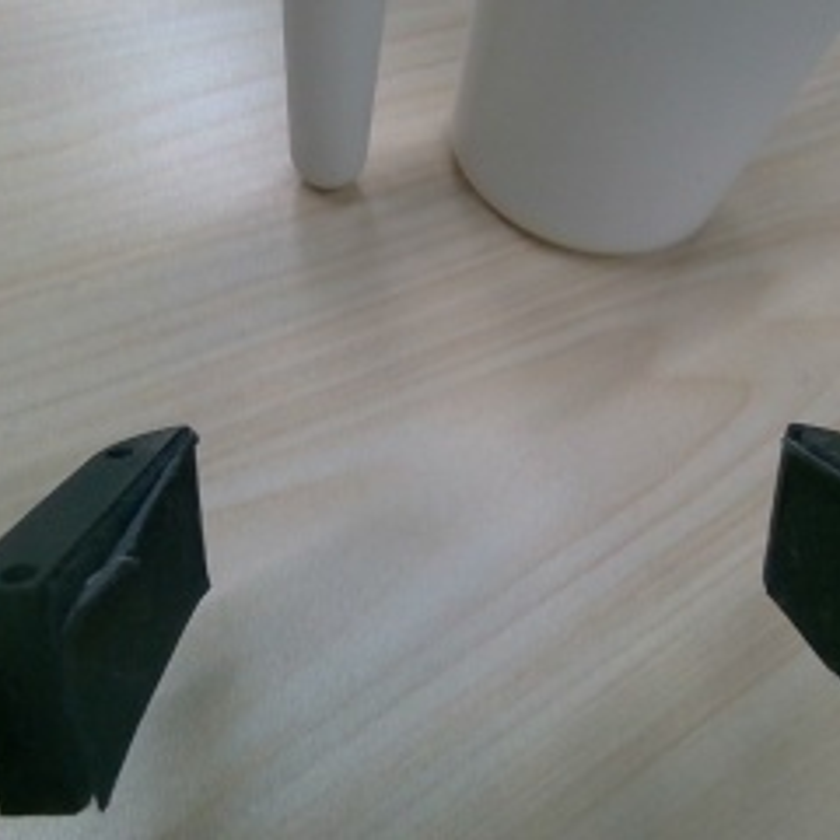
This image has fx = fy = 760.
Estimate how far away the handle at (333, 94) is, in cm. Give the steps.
True span ≈ 1.7 cm
Endpoints: (288, 94), (372, 94)
Span in pixels = 372 - 288 = 84 px
Depth = focal length · true span / span in pixels = 760 · 1.7 / 84 = 15.4 cm
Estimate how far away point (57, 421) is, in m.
0.139
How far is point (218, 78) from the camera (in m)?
0.192
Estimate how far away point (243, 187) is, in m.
0.174
